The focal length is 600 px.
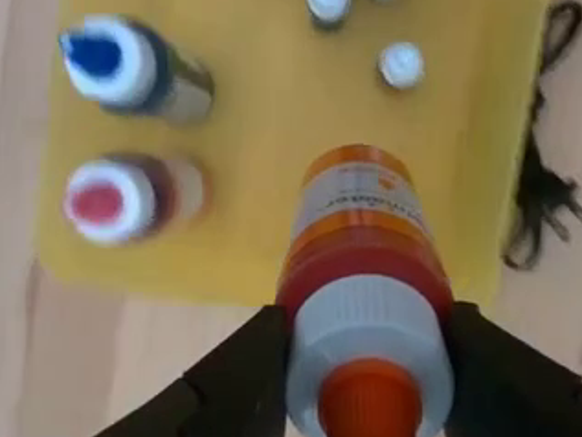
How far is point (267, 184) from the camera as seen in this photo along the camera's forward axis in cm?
30.3

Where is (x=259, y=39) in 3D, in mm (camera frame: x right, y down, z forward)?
(-15, -89, 297)

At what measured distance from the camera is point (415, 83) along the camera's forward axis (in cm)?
29.3

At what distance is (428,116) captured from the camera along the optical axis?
29.4 cm

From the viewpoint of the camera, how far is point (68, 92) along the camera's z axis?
306 mm

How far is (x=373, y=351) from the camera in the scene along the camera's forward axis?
0.287ft

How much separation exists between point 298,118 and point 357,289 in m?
0.213

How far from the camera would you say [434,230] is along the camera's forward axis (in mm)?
298

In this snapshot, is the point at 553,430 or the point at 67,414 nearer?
the point at 553,430

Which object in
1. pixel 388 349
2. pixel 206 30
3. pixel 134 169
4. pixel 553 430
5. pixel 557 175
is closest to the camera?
pixel 553 430

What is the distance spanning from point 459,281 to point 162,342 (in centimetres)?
15.7

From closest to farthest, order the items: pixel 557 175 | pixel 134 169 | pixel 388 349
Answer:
pixel 388 349 < pixel 134 169 < pixel 557 175

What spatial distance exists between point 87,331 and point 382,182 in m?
0.227

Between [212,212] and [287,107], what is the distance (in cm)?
6.5

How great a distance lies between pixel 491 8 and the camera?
0.944 feet

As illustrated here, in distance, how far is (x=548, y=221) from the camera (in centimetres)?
28.9

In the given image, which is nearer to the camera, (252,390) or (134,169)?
(252,390)

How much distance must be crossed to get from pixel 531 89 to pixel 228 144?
15.1cm

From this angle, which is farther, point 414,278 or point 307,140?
point 307,140

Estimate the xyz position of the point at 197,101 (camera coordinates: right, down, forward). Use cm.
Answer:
(-4.2, -5.3, 27.1)

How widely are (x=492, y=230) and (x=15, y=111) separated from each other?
0.250 metres

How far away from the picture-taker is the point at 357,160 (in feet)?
0.515

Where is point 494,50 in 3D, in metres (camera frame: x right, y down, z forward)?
(0.100, -0.082, 0.289)
